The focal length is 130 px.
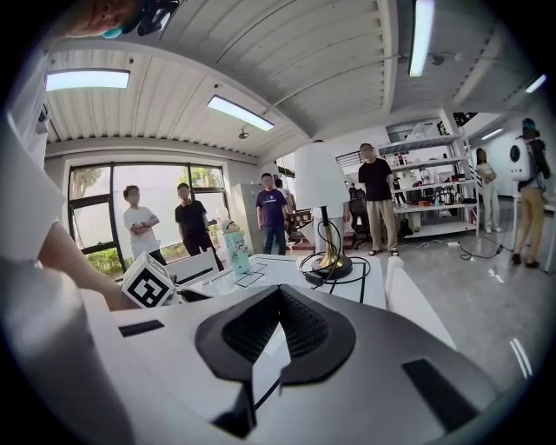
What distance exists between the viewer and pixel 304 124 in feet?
8.65

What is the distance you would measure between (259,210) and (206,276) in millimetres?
1771

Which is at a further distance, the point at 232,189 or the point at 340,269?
the point at 232,189

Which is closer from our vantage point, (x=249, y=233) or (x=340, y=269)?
(x=340, y=269)

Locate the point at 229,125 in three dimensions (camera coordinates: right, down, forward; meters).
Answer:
(-1.029, -1.988, 2.247)

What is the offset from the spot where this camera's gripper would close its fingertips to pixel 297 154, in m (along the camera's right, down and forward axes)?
(0.059, -0.252, 0.251)

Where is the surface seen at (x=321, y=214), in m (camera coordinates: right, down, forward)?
(0.472, -0.092, 1.466)

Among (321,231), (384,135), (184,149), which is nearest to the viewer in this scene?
(321,231)

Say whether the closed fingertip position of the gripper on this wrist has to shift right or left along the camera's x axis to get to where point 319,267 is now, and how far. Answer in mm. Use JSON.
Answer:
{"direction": "right", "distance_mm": 131}

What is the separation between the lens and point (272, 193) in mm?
2298

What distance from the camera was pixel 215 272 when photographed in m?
0.75

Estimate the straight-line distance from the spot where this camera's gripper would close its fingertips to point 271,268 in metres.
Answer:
0.42

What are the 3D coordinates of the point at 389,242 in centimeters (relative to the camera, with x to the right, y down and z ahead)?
(181.6, 32.8, 179.3)

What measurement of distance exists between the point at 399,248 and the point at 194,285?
112.74 inches

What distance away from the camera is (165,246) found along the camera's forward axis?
227.8cm

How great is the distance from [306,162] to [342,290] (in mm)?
348

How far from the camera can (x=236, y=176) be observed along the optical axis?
11.801 feet

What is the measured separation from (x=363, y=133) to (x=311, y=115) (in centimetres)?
613.0

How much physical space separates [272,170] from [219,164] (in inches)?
85.72

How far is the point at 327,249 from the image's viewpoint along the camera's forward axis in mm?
386

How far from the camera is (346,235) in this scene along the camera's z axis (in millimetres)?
2860

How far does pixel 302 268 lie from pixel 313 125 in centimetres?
346.9

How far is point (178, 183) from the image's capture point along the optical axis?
101.68 inches

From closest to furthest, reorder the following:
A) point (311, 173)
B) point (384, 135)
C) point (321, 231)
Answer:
point (311, 173)
point (321, 231)
point (384, 135)

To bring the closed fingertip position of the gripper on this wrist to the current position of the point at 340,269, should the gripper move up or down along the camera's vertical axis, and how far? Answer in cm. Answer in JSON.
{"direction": "down", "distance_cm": 8.4}

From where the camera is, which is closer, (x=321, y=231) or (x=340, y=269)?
(x=340, y=269)

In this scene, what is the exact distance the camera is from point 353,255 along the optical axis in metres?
2.19
